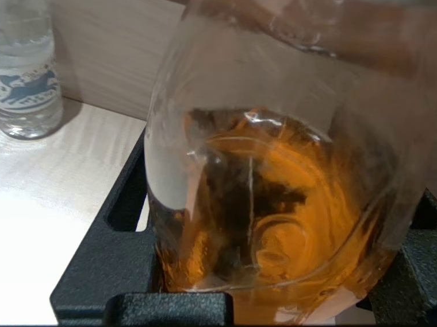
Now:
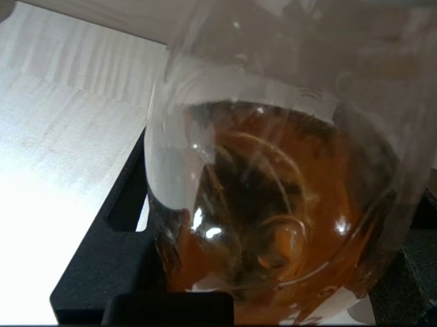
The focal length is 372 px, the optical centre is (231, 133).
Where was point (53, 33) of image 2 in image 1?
[109, 127]
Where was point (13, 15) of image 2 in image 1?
[80, 114]
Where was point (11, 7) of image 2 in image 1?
[79, 108]
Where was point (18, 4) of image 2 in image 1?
[84, 105]
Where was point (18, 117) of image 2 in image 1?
[85, 190]
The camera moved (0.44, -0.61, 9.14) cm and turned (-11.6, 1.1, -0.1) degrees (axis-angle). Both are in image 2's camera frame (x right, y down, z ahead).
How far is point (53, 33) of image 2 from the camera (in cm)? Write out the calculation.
Match in image 1: (109, 127)
Lens distortion: small
Without the rotation = (109, 127) rotated by (11.6, -1.1, 0.1) degrees = (98, 50)
Parallax in x = 98 − 53 = 45 px
Pixels from centre = 98 − 231 = -133 px
Depth = (focal length × move right − pixels from centre × move ahead) ÷ parallax = (372 × 0.44 − (-133) × 9.14) ÷ 45 = (163.68 − (-1215.62)) ÷ 45 = 1379.3 ÷ 45 = 30.7 cm
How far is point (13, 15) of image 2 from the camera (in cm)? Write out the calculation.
Match in image 1: (80, 114)
Lens distortion: small
Without the rotation = (80, 114) rotated by (11.6, -1.1, 0.1) degrees = (67, 36)
Parallax in x = 67 − 13 = 54 px
Pixels from centre = 67 − 231 = -164 px
Depth = (focal length × move right − pixels from centre × move ahead) ÷ parallax = (372 × 0.44 − (-164) × 9.14) ÷ 54 = (163.68 − (-1498.96)) ÷ 54 = 1662.64 ÷ 54 = 30.8 cm
